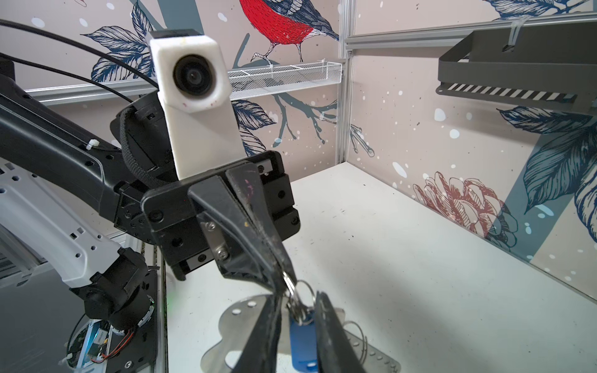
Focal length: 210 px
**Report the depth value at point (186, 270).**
15.6cm.

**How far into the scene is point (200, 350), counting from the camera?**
36.7cm.

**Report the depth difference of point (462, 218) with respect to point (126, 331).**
20.5cm.

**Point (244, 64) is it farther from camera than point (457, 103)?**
Yes.

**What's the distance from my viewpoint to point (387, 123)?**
71.7cm.

